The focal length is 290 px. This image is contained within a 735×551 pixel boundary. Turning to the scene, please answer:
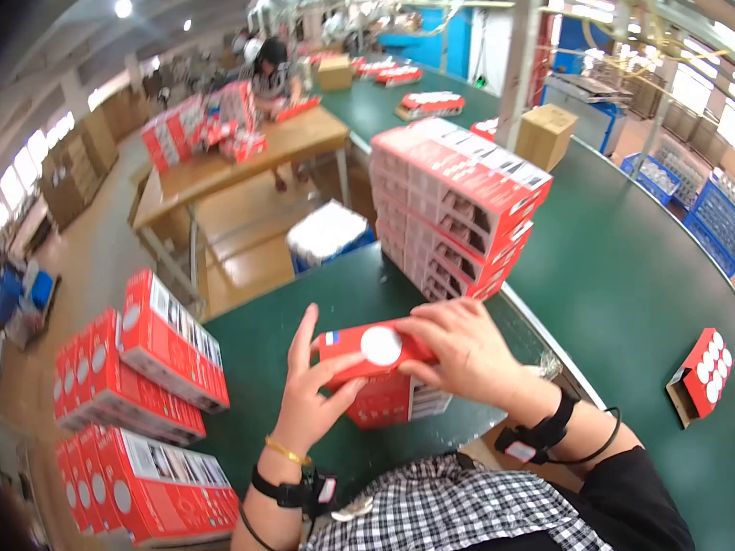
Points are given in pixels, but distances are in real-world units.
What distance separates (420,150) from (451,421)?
1.790ft

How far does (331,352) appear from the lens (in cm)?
33.3

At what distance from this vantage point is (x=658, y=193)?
1.505 meters

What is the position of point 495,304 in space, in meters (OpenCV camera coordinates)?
(0.331, 0.076, 0.706)

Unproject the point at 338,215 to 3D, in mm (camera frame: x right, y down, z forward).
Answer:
(-132, -265, 1278)

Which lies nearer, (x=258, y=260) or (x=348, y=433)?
(x=348, y=433)

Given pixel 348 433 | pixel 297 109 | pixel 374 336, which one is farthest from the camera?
pixel 297 109

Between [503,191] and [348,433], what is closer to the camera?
[503,191]

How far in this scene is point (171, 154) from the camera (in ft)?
4.933

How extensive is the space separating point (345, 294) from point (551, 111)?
1242mm

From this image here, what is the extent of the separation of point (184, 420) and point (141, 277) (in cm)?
31.1

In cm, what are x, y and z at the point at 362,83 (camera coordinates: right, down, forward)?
(-8.6, -164.2, 212.6)

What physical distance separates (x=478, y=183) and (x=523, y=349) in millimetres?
425

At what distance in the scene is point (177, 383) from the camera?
0.450 meters

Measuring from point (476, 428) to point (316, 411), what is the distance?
402 millimetres

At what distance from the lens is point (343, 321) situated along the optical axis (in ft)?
2.396

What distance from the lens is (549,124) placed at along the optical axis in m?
0.952

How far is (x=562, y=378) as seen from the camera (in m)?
0.564

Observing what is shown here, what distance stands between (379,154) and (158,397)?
26.36 inches

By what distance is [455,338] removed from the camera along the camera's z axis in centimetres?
28.7

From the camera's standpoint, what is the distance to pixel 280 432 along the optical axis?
0.290m

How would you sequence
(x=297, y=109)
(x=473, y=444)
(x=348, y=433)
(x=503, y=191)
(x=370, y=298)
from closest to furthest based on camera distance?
(x=503, y=191) → (x=473, y=444) → (x=348, y=433) → (x=370, y=298) → (x=297, y=109)

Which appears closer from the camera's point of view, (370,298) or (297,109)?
(370,298)
